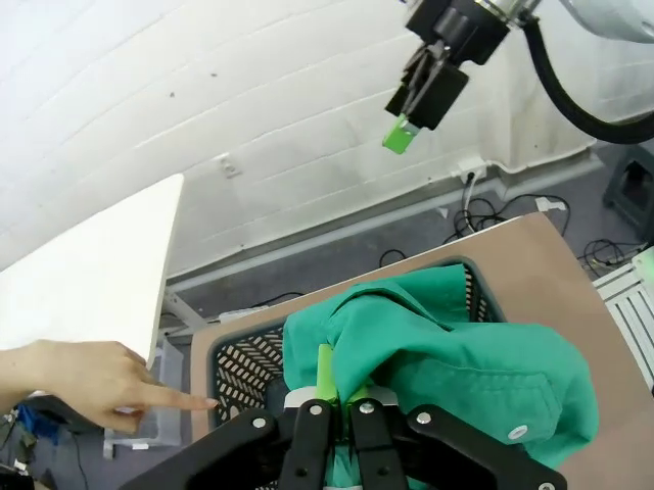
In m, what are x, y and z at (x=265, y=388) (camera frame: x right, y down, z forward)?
(-0.083, 0.186, 0.463)

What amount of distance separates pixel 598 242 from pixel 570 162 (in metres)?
0.496

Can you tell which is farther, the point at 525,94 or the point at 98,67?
the point at 525,94

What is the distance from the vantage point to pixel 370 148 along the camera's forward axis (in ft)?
4.980

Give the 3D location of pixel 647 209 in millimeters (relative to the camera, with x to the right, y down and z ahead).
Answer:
(1426, -170, 1200)

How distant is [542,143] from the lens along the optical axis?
4.777 feet

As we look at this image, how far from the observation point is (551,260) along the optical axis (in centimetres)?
45.0

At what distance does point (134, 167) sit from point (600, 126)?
5.158 feet

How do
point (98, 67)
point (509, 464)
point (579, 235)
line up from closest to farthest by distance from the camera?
point (509, 464), point (98, 67), point (579, 235)

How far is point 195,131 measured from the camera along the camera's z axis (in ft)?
4.341

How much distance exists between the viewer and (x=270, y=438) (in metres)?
0.094

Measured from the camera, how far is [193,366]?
1.743ft

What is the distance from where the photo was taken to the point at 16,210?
1.397 m

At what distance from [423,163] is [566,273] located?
4.117 feet

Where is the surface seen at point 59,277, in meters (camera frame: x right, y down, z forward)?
(-0.759, 0.083, 0.854)

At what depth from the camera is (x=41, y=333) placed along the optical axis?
0.732 meters

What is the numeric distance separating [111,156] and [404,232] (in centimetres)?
134.7

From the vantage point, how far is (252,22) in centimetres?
105.2

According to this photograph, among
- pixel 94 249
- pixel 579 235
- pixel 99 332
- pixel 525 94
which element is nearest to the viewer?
pixel 99 332

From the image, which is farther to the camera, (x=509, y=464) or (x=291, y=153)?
(x=291, y=153)

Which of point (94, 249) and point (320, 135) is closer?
point (94, 249)

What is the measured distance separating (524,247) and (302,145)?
1.132 m

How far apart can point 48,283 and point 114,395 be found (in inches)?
34.40
